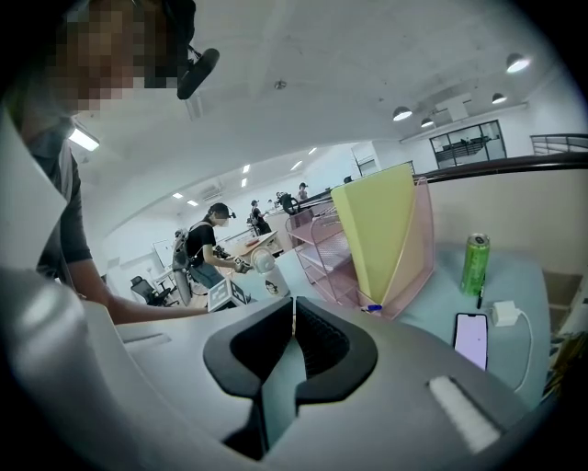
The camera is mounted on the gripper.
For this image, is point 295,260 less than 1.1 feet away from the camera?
no

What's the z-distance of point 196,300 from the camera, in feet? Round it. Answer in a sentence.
From the lens, point 196,300 is about 8 feet away.

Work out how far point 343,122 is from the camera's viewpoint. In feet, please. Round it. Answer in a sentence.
The z-distance from the camera to point 343,122 is 10 feet.

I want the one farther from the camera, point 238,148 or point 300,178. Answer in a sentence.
Between point 238,148 and point 300,178, the object deeper in the scene is point 300,178.

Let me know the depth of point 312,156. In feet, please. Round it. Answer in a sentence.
The distance between the lens and point 312,156 is 16 feet.

